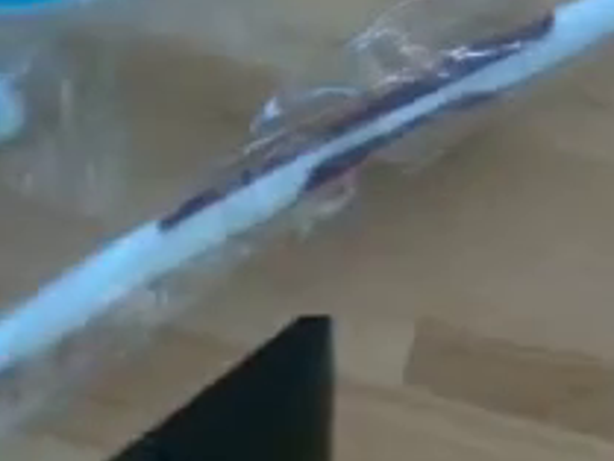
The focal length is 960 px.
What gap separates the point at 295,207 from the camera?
0.479 ft

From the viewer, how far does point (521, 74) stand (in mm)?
130

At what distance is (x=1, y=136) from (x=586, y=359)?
0.096 m

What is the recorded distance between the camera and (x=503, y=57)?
0.129 meters

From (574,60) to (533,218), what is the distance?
0.025 m

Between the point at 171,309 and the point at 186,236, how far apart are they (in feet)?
0.061

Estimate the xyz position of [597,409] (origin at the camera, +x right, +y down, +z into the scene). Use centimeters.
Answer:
(4.7, 2.9, 15.0)

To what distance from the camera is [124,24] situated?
14.1cm

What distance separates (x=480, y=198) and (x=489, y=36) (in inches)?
0.96

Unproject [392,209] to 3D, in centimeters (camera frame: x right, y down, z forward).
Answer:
(1.3, -0.3, 14.5)

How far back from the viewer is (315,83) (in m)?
0.139

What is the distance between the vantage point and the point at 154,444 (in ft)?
0.244

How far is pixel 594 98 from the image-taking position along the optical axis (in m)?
0.134

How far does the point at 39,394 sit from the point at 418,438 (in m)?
0.064

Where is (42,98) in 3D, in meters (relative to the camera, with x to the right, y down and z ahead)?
(-0.039, -0.020, 0.147)

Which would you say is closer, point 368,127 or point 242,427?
point 242,427

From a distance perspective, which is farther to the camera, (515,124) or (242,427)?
(515,124)

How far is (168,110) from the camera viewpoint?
145 mm

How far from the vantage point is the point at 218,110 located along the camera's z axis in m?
0.143
